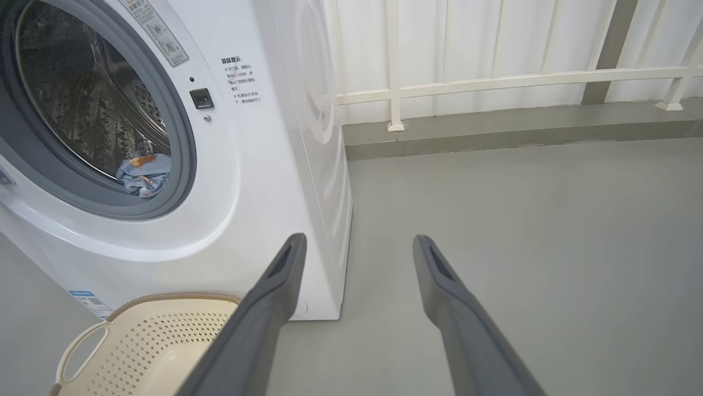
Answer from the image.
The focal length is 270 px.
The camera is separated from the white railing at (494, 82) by 1.007 metres.
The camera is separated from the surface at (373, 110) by 1.112 metres.
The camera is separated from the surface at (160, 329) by 0.509 metres.
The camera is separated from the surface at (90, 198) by 0.411 metres.
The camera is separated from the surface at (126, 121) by 0.602 metres.
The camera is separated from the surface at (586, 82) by 0.980 metres.
